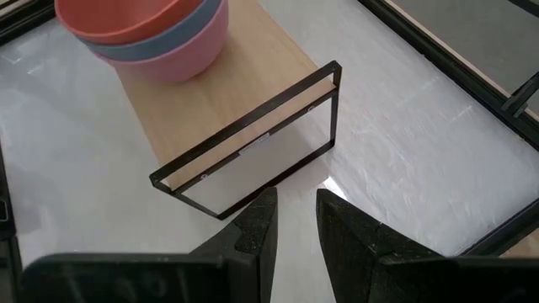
Compared with the jaws, the red bowl seen at [105, 21] is off to the left.
The distance from the fingertips to the blue bowl seen at [148, 49] is 8.4 in.
Looking down the gripper's axis, the fingertips are behind the red bowl seen at [105, 21] by 9.6 in.
